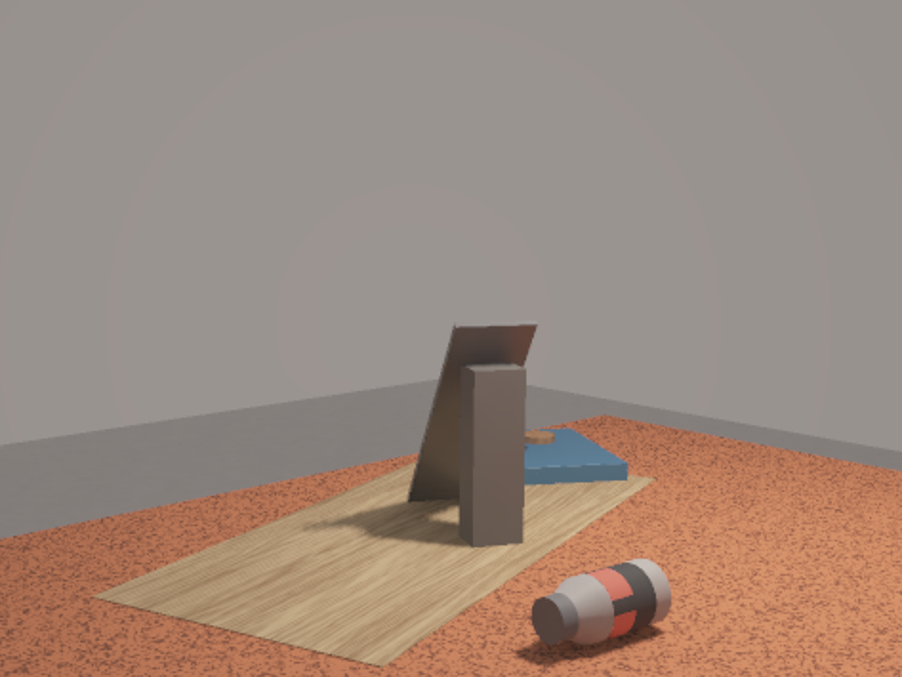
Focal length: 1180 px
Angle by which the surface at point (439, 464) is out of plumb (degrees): 37
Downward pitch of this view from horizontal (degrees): 8
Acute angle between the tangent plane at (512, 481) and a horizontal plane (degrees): 90
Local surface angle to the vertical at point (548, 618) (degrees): 0
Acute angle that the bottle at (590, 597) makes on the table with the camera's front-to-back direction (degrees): 51
